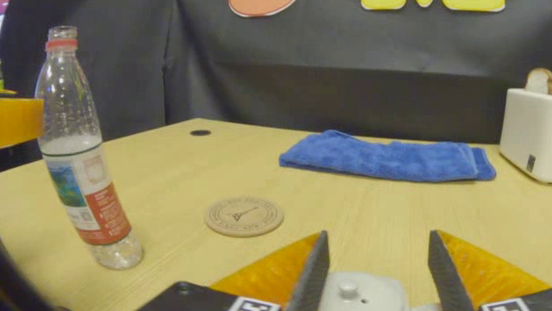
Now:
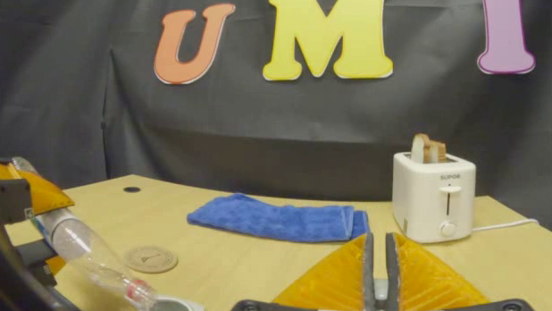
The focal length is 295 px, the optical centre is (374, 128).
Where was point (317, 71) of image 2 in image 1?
[424, 1]
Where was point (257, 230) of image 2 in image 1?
[372, 168]
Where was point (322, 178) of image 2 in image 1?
[425, 116]
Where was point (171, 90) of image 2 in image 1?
[250, 23]
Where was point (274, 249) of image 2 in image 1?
[397, 185]
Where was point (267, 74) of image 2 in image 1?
[366, 3]
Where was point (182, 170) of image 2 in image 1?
[259, 110]
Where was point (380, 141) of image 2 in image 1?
[494, 76]
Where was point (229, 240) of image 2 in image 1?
[339, 177]
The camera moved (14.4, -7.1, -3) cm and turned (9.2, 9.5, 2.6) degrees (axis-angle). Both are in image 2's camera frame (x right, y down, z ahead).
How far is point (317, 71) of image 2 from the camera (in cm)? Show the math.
Same point in image 1: (424, 1)
Lens distortion: too large to triangulate
Depth ≈ 75.1 cm
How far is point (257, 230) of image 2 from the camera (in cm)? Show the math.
Same point in image 1: (372, 168)
Lens distortion: too large to triangulate
Depth ≈ 50.0 cm
